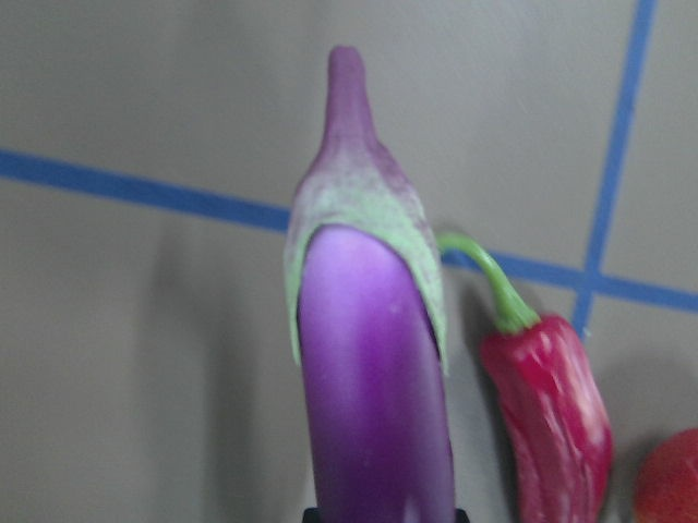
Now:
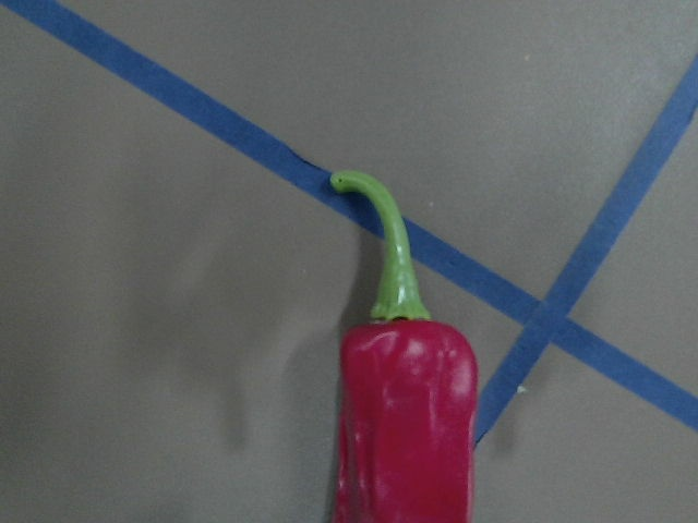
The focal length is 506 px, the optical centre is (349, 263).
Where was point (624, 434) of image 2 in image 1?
[681, 351]
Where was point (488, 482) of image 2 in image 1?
[616, 416]
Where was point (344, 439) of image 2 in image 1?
[532, 433]
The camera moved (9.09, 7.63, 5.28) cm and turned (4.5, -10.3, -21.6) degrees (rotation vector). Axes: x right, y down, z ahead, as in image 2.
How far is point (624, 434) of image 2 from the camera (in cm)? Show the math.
In image 1: (681, 351)
Lens distortion: small
Without the rotation = (681, 351) rotated by (-4.5, 10.3, 21.6) degrees = (763, 564)
Shift in x = 763 - 624 = 139 px
Pixels from centre = 763 - 349 = 414 px
Depth = (focal length × move right - pixels from centre × move ahead) / shift = (506 × 9.09 - 414 × 5.28) / 139 = (4599.54 - 2185.92) / 139 = 2413.62 / 139 = 17.4 cm
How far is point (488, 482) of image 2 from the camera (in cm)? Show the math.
In image 1: (616, 416)
Lens distortion: small
Without the rotation = (616, 416) rotated by (-4.5, 10.3, 21.6) degrees = (658, 600)
Shift in x = 658 - 488 = 170 px
Pixels from centre = 658 - 349 = 309 px
Depth = (focal length × move right - pixels from centre × move ahead) / shift = (506 × 9.09 - 309 × 5.28) / 170 = (4599.54 - 1631.52) / 170 = 2968.02 / 170 = 17.5 cm
